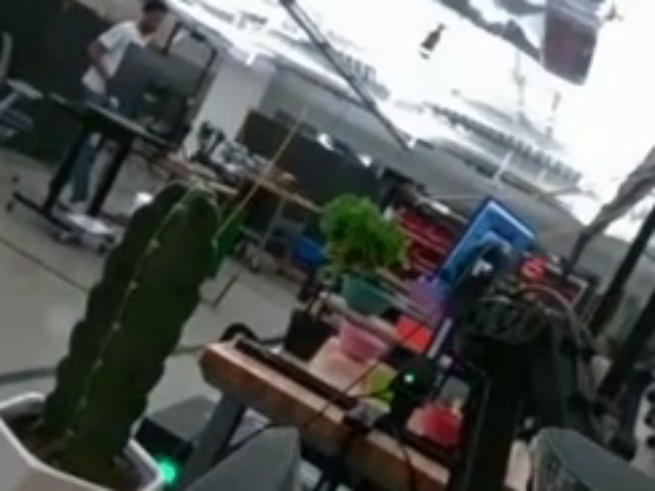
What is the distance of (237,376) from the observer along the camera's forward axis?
6.032 ft

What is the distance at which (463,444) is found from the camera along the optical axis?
76.8 cm

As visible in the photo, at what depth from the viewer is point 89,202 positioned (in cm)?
582.3

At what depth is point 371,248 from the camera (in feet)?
7.360

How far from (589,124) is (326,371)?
12.501 ft

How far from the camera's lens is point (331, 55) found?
5.598 metres

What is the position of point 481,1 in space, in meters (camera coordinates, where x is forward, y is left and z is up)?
(5.463, -0.954, 1.493)

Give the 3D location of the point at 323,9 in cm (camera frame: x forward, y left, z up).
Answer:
(562.3, 2.2, 147.8)

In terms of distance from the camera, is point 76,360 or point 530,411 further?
point 530,411

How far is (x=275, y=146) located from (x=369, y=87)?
70.4 centimetres

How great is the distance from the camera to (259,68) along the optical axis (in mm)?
5734

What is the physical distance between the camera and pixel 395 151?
224.14 inches

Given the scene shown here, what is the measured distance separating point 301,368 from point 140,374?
1439 mm

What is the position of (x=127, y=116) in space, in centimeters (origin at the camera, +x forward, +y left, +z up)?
(569.8, 128.0, 81.5)

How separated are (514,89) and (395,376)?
3.714m

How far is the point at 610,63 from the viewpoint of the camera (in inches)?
209.78

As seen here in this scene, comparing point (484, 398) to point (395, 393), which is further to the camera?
point (395, 393)

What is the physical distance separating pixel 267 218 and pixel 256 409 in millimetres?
3814

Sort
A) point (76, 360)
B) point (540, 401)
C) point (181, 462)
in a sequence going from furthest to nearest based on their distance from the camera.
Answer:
point (181, 462), point (540, 401), point (76, 360)

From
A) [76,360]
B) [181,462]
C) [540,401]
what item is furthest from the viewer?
[181,462]

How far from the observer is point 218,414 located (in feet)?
6.285

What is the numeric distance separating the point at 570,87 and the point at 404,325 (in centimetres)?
344.3

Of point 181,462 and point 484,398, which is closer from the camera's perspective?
point 484,398
